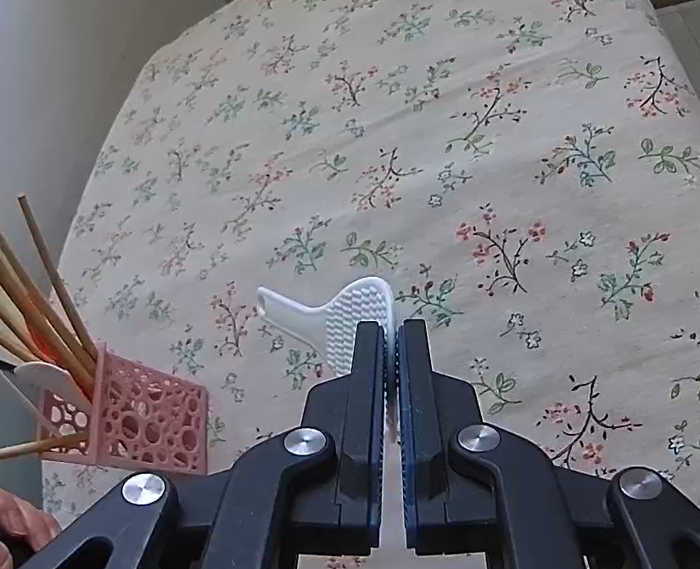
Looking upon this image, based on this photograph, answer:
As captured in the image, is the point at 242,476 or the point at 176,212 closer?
the point at 242,476

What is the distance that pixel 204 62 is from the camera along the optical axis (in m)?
0.554

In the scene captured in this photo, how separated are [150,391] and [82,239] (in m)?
0.286

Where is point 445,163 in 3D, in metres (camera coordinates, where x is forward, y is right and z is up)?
(0.335, 0.063, 0.080)

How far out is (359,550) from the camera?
7.6 centimetres

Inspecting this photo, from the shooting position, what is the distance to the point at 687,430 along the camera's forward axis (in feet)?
0.683

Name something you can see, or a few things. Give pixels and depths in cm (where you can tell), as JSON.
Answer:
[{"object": "floral tablecloth", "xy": [492, 139], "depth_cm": 32.2}, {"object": "holder", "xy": [136, 415], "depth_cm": 30.6}, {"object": "white rice paddle", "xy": [336, 310]}]

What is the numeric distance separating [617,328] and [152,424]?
284 mm

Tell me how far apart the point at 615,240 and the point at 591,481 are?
219mm

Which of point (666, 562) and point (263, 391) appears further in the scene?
point (263, 391)

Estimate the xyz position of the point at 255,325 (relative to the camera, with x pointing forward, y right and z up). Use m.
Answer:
(0.369, -0.067, -0.030)

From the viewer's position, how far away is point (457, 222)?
314mm

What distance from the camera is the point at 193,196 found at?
0.470 metres

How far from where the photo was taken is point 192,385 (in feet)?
1.181

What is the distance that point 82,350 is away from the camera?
0.916ft

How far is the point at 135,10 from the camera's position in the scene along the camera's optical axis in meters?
0.815

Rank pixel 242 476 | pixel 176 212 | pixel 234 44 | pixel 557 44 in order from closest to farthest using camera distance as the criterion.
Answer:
pixel 242 476 → pixel 557 44 → pixel 176 212 → pixel 234 44

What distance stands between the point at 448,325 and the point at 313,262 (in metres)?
0.112
